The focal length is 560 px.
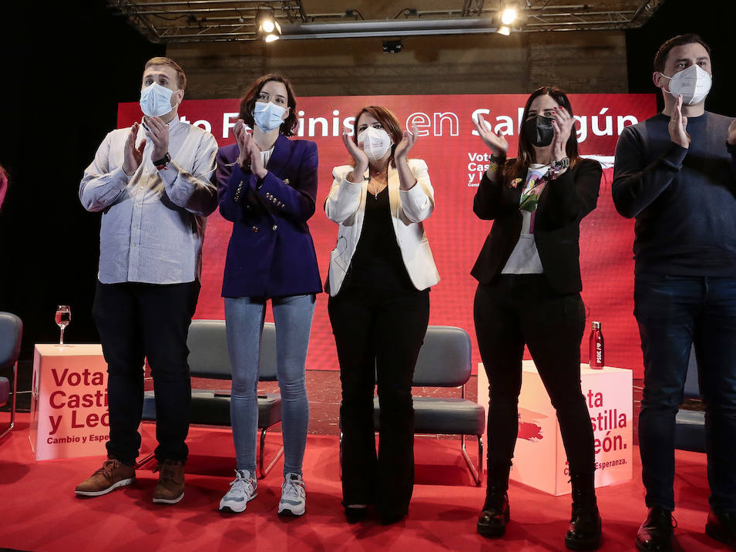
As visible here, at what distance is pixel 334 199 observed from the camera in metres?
2.01

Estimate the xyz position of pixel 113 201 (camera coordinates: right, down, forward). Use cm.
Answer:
(-103, -30, 222)

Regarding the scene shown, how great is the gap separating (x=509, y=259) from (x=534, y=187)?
265mm

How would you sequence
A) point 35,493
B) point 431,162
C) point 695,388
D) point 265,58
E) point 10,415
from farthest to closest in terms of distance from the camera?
point 265,58 → point 431,162 → point 10,415 → point 695,388 → point 35,493

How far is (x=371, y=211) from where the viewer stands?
210 centimetres

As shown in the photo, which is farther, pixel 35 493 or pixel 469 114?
pixel 469 114

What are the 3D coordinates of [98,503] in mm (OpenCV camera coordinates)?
(-1076, 904, 2121)

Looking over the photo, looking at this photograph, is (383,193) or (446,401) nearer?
(383,193)

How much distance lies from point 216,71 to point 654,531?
7593mm

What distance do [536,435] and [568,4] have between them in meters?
6.70

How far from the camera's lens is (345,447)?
203 centimetres

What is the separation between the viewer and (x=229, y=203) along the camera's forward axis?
6.77 feet

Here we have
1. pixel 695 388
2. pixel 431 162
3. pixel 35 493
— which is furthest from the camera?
pixel 431 162

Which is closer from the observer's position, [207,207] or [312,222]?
[207,207]

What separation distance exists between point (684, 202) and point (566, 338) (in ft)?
1.99

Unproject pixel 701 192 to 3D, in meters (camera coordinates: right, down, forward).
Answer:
(1.10, -0.27, 1.93)

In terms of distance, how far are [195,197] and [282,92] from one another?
53 cm

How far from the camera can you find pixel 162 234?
2177 mm

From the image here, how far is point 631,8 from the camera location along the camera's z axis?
7.46 meters

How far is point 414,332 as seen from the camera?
2.01m

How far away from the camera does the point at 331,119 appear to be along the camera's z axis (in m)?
6.46

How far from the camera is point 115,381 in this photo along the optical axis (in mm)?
2238

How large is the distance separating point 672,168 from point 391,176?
93 cm
